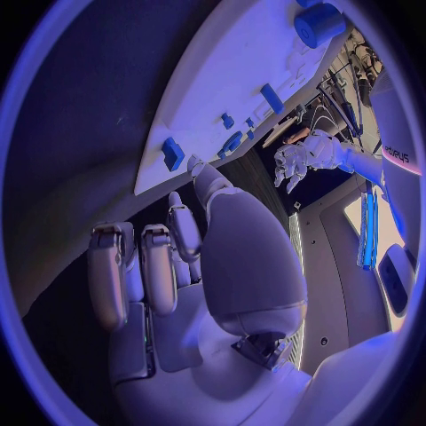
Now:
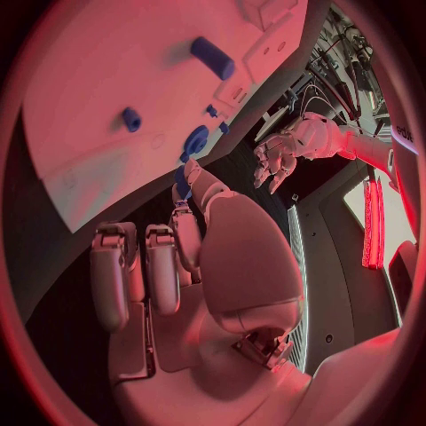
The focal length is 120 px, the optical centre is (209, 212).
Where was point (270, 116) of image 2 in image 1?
[278, 126]
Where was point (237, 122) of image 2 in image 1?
[257, 131]
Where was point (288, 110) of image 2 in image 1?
[296, 121]
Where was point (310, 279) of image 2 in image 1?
[307, 284]
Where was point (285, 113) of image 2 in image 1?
[292, 123]
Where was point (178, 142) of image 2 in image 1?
[222, 141]
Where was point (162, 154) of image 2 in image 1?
[211, 148]
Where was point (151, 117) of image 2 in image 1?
[222, 120]
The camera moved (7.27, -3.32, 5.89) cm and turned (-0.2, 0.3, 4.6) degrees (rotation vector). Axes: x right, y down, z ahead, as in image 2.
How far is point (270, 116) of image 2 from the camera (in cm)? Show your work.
Same point in image 1: (278, 126)
Lens distortion: too large to triangulate
Depth ≈ 126.3 cm
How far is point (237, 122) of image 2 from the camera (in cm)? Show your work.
Same point in image 1: (257, 131)
Lens distortion: too large to triangulate
Depth ≈ 36.3 cm
